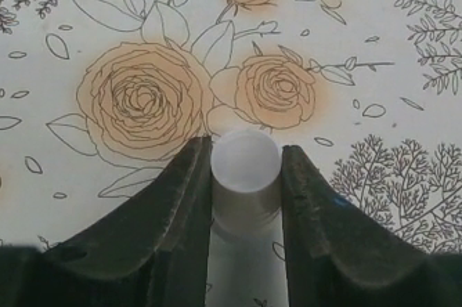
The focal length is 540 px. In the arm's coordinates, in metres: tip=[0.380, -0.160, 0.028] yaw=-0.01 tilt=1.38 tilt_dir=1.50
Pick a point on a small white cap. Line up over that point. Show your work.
Small white cap: at (245, 155)
Going straight down, the gripper lands at: (246, 156)
Offset right in the image ≈ -0.003 m
Offset up in the image ≈ -0.004 m
Image right, in the arm's axes = (cos(yaw), sin(yaw)) = (cos(-0.01), sin(-0.01)) = (1.000, -0.010)
Image up, in the arm's axes = (-sin(yaw), cos(yaw)) = (0.010, 1.000)
Move = offset right × image right + offset up × image up = -0.003 × (1.000, -0.010) + (-0.004) × (0.010, 1.000) = (-0.003, -0.004) m
Target = tip + move = (0.380, -0.160) + (-0.003, -0.004) = (0.377, -0.164) m
Distance to move = √((-0.003)² + (-0.004)²) = 0.005 m
Lined up already (within 0.02 m)? 0.005 < 0.02, so yes
